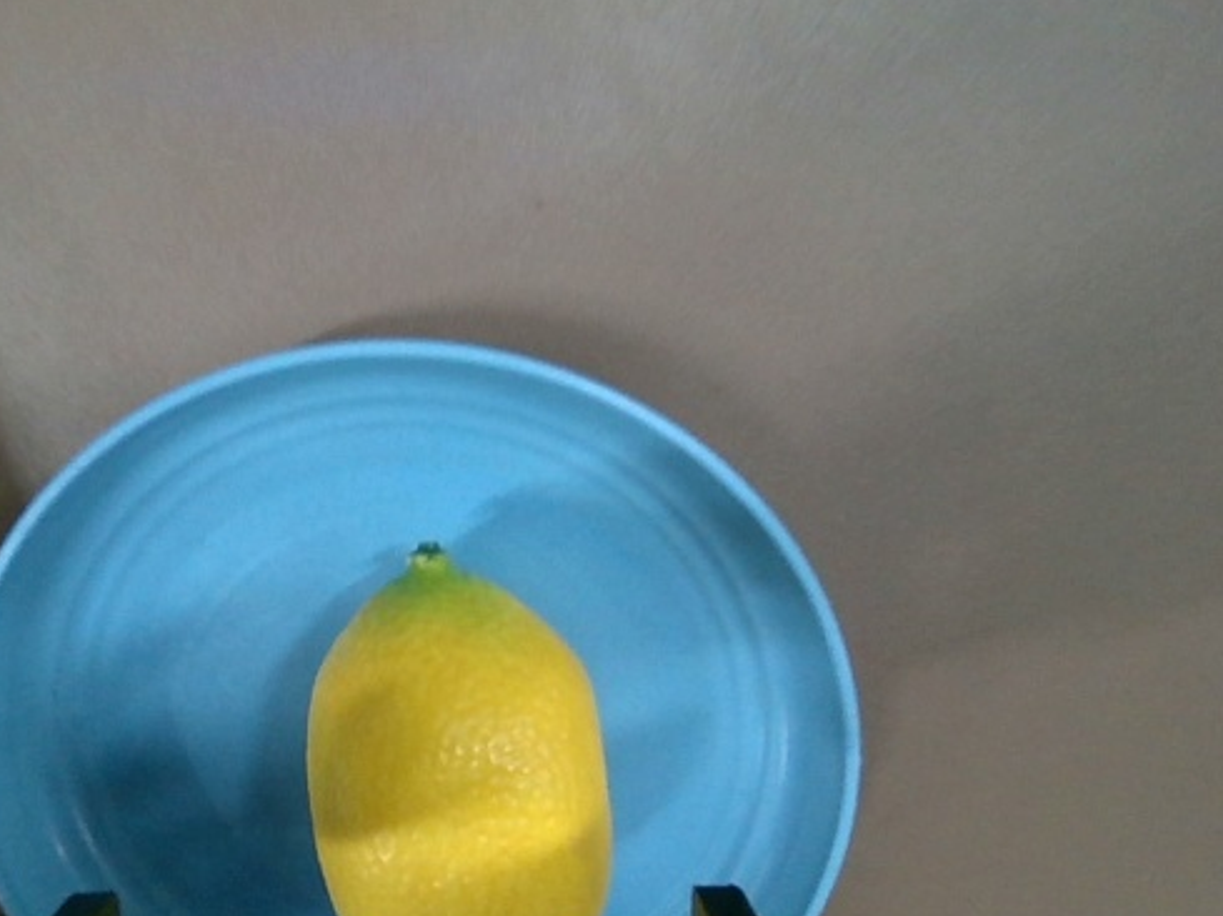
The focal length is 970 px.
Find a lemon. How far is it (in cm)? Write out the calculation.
Location: (453, 727)
Edges: (308, 782), (601, 752)
Span in pixels = √((601 - 308)² + (782 - 752)²) = 295 px
Actual span ≈ 5.6 cm
Distance from the camera = focal length · actual span / span in pixels = 970 · 5.6 / 295 = 18.4 cm
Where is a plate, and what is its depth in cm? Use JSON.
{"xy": [171, 594], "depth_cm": 21.1}
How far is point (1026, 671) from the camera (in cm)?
22.6
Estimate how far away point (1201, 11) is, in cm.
18.1
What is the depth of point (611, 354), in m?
0.20
